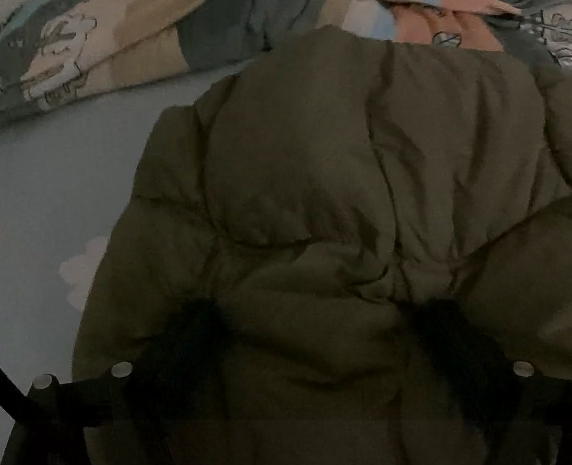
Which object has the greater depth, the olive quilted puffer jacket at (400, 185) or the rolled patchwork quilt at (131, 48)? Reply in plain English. The rolled patchwork quilt.
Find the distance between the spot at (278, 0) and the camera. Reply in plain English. The camera is 30.9 centimeters from the spot at (278, 0).
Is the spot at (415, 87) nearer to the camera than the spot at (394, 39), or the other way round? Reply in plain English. It looks like the spot at (415, 87) is nearer.
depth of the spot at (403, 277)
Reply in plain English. Maybe 9.5 centimeters.
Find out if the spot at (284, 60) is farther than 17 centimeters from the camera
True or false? False
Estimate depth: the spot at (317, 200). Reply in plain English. It's roughly 9.6 centimeters from the lens.
